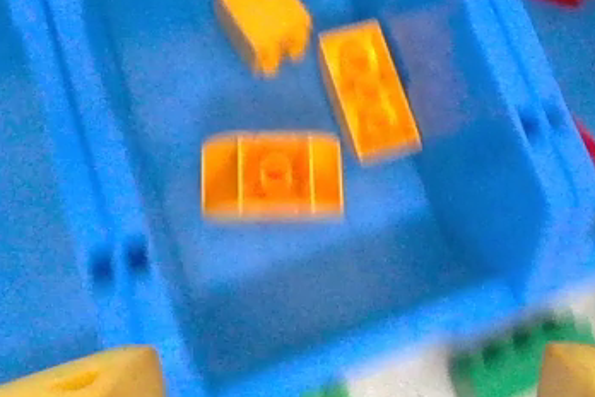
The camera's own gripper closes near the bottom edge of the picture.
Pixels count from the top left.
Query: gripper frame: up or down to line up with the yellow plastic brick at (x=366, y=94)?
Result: Move down.
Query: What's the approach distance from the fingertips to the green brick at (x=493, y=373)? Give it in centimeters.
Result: 14.9 cm more.
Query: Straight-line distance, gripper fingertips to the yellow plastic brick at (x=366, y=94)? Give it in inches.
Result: I estimate 9.6 in.
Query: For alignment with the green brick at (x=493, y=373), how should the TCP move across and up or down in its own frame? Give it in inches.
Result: Go 2.6 in right and 6.1 in down.
